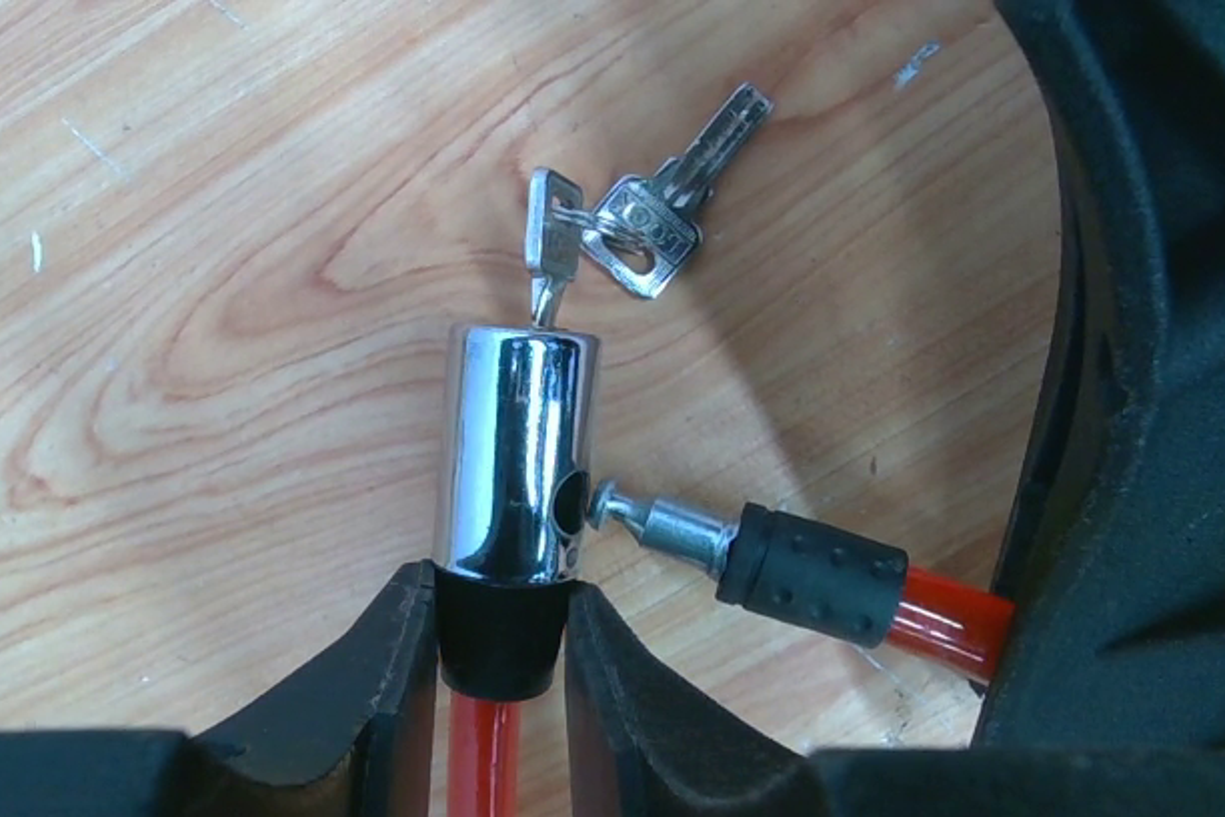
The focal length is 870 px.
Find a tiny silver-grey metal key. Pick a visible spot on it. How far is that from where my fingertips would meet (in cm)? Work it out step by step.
Where the fingertips would meet: at (505, 597), depth: about 14.9 cm
Tiny silver-grey metal key: at (655, 201), depth: about 15.3 cm
Forward = object depth - fingertip depth = 15.3 - 14.9 = 0.4 cm
Right of the fingertips: about 2.7 cm
Down from the fingertips: about -7.0 cm
Distance = sqrt(forward^2 + right^2 + down^2) = sqrt(0.4^2 + 2.7^2 + (-7.0)^2) = 7.5 cm
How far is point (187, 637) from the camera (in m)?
0.172
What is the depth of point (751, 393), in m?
0.157
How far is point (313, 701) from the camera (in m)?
0.089
